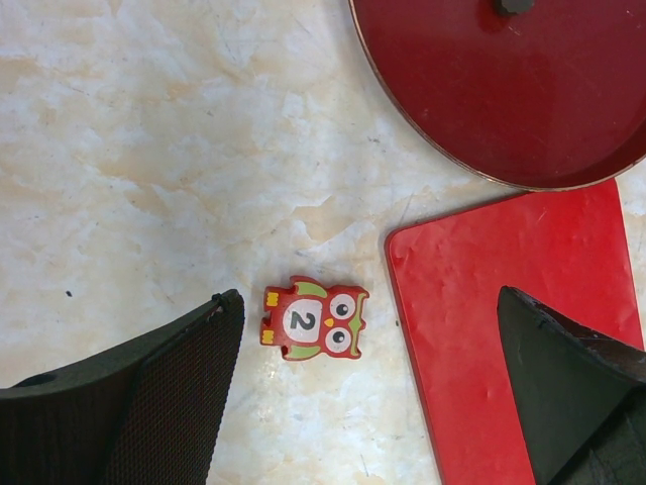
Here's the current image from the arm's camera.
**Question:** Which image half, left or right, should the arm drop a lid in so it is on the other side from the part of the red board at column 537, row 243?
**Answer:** left

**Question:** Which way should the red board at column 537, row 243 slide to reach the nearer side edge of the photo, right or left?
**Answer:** right

